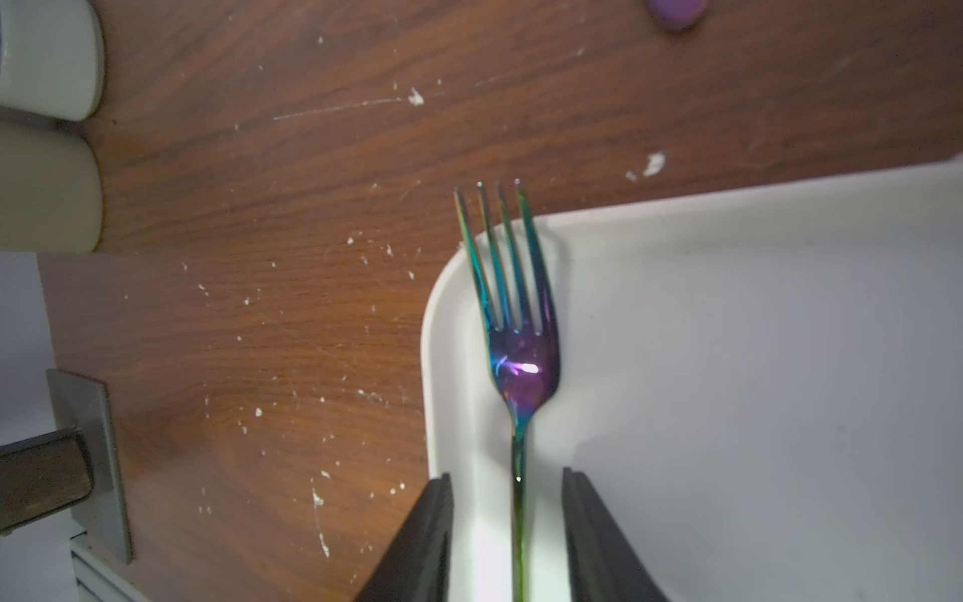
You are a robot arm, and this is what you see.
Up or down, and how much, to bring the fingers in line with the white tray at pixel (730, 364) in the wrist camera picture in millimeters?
Estimate: 41 millimeters up.
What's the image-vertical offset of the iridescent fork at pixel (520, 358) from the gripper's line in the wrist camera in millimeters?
About 33 millimeters up.
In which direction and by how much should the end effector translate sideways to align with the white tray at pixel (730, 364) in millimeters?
Roughly 55 millimeters right for the white tray at pixel (730, 364).
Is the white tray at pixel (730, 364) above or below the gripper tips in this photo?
In the photo, the white tray at pixel (730, 364) is above the gripper tips.
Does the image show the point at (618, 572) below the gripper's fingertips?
Yes.
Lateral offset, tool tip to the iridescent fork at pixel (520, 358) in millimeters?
9 millimeters right.
